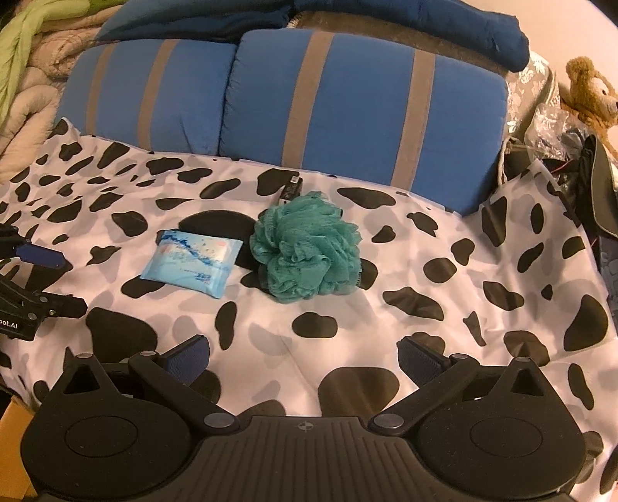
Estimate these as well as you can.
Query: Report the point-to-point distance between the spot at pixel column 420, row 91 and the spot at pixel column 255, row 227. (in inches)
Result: 16.0 in
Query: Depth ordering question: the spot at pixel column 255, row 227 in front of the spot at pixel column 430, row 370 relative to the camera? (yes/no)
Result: no
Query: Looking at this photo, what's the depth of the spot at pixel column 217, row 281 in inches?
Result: 13.1 in
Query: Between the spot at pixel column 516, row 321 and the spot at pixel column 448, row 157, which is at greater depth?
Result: the spot at pixel column 448, row 157
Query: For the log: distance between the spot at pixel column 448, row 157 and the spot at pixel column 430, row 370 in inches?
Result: 19.9 in
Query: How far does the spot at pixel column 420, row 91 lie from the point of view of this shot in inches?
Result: 17.3 in
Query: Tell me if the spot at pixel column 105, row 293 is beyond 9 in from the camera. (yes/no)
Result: yes
